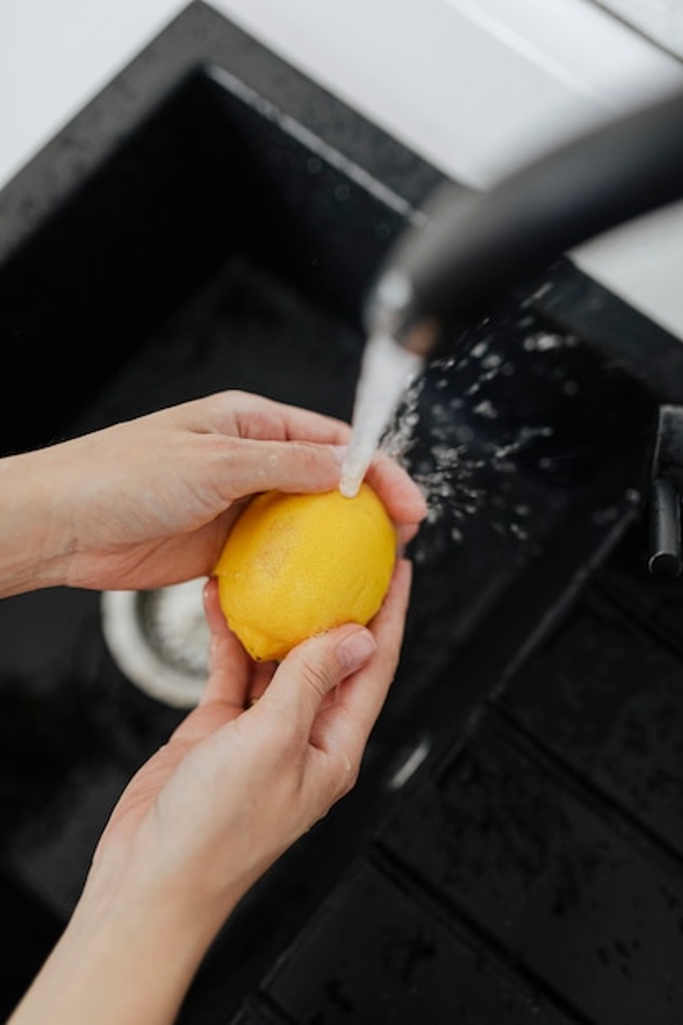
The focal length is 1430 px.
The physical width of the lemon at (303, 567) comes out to 6 cm.
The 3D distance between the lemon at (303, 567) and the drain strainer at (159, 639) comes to 17 cm.
